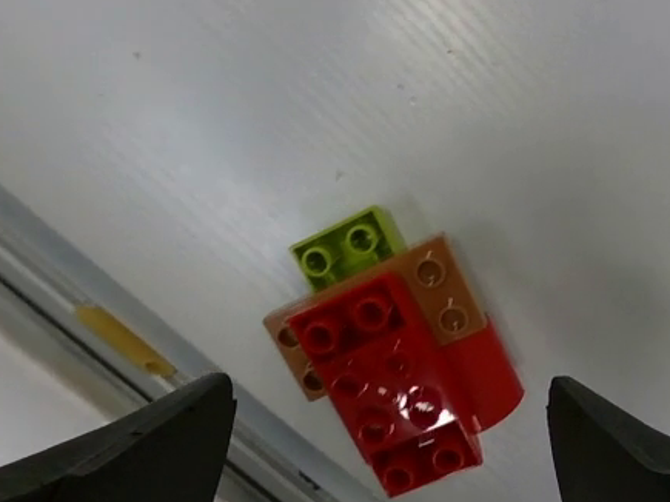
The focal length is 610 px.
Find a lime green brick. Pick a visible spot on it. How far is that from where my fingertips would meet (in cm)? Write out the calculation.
Where the fingertips would meet: pixel (387, 389), depth ≈ 14.9 cm
Lime green brick: pixel (350, 245), depth ≈ 18.4 cm
Ahead = object depth - fingertip depth = 18.4 - 14.9 = 3.5 cm
Right of the fingertips ≈ -1.3 cm
Down from the fingertips ≈ -3.9 cm
Total distance = √(ahead² + right² + down²) = √(3.5² + (-1.3)² + (-3.9)²) = 5.4 cm
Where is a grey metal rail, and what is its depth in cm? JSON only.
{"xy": [324, 501], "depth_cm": 24.2}
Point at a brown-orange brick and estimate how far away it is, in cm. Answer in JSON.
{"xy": [444, 287], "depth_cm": 17.9}
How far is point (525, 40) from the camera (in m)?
0.18
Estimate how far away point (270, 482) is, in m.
0.24
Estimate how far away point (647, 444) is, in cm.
9.8
